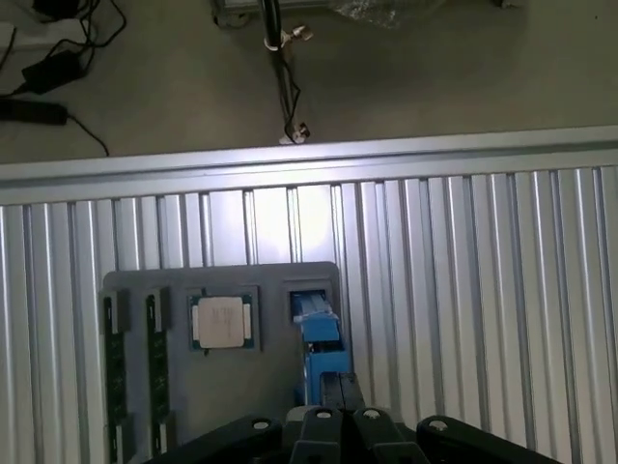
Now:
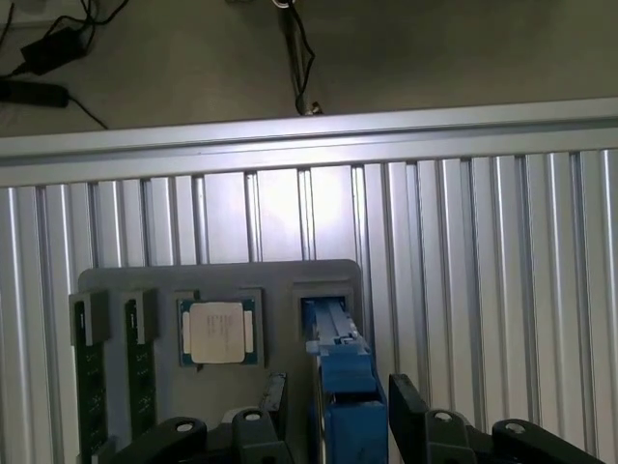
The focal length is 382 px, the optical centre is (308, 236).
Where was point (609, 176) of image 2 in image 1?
[539, 192]
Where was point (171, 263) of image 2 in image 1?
[181, 266]
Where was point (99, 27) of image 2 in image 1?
[98, 49]
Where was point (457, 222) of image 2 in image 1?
[417, 230]
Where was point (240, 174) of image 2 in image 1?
[239, 192]
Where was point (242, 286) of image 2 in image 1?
[241, 284]
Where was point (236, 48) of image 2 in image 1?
[228, 70]
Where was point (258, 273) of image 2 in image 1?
[254, 273]
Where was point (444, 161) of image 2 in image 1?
[406, 181]
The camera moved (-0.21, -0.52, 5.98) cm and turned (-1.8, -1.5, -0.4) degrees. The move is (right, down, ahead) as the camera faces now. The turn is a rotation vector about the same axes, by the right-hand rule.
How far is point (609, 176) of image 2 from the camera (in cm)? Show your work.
Same point in image 1: (539, 192)
Lens distortion: small
With the camera's turn undone = (539, 192) rotated by (1.8, 1.5, 0.4) degrees = (554, 181)
Disparity in x = 554 - 609 = -55 px
Pixels from centre = 554 - 308 = 246 px
Depth = (focal length * move right - pixels from centre * move ahead) / disparity = (382 * (-0.21) - 246 * 5.98) / (-55) = (-80.22 - 1471.08) / (-55) = -1551.3 / (-55) = 28.2 cm
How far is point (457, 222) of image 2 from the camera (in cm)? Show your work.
Same point in image 1: (417, 230)
Lens distortion: small
With the camera's turn undone = (417, 230) rotated by (1.8, 1.5, 0.4) degrees = (428, 219)
Disparity in x = 428 - 457 = -29 px
Pixels from centre = 428 - 308 = 120 px
Depth = (focal length * move right - pixels from centre * move ahead) / disparity = (382 * (-0.21) - 120 * 5.98) / (-29) = (-80.22 - 717.6) / (-29) = -797.82 / (-29) = 27.5 cm
